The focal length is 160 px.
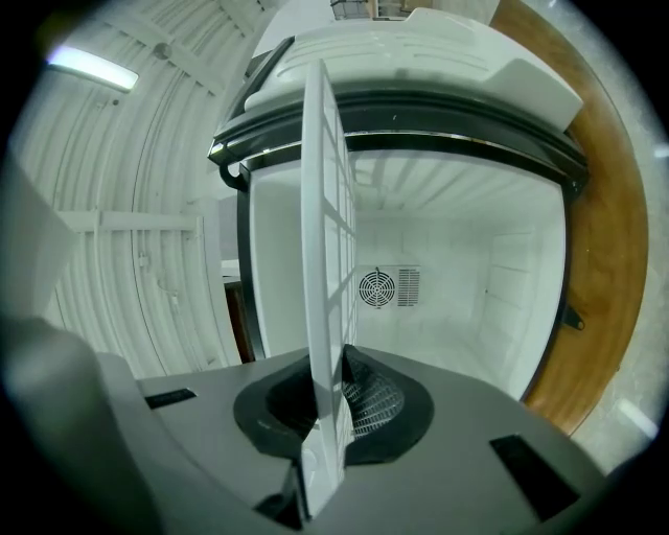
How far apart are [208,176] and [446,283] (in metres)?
2.085

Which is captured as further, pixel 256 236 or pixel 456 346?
pixel 456 346

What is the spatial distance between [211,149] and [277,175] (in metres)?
0.078

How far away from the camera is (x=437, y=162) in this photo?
12.7 centimetres

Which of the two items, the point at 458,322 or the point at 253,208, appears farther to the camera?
the point at 458,322

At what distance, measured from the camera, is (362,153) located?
0.430 ft

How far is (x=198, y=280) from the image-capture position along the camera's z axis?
1363mm

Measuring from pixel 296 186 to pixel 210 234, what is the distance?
181.8 cm

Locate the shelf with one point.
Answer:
(326, 208)

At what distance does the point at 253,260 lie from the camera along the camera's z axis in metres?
0.175

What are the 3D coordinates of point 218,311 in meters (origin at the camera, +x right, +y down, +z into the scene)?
(-1.340, 0.501, 1.517)

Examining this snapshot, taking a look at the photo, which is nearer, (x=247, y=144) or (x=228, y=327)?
(x=247, y=144)

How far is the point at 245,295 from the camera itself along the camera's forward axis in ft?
0.602

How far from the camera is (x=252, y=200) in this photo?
0.551 ft

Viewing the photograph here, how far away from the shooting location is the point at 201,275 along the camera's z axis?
4.423ft

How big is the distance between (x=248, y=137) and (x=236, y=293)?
2198mm

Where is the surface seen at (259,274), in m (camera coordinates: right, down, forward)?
(-0.093, 0.008, 0.180)

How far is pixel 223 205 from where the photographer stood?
1607 mm
